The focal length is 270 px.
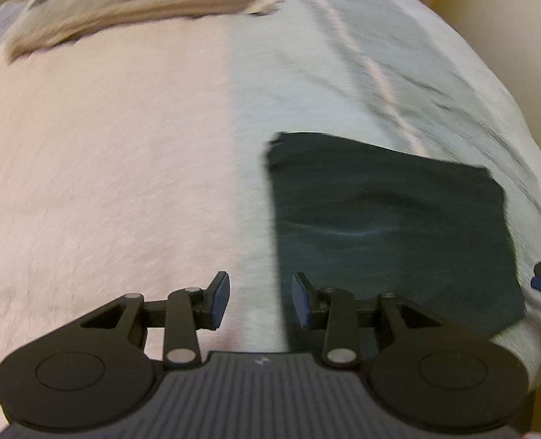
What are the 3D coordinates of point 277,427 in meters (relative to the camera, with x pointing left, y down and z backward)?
(-0.001, 0.040, -0.042)

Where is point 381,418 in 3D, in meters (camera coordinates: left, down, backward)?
(-0.023, 0.040, -0.041)

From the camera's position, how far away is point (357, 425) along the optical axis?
4.1 cm

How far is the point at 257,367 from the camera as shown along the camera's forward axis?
2.37 inches

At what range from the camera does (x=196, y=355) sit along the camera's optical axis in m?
0.06

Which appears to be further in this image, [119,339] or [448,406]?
[119,339]

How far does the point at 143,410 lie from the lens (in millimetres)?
42

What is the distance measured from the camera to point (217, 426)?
0.136 feet

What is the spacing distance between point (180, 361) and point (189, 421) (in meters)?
0.02

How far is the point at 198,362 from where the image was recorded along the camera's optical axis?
6.3cm

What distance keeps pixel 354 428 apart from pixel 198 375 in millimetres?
37

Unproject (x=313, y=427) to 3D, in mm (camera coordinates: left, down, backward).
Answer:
(-8, 40, -41)

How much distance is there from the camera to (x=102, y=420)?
0.04 meters

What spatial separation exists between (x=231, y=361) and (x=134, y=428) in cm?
3.1

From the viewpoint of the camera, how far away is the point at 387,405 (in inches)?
1.74

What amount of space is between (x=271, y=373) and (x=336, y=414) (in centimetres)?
1.9

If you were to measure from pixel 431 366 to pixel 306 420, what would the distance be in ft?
0.11

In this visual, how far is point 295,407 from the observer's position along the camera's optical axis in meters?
0.05

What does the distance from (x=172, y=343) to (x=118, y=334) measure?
0.02 meters
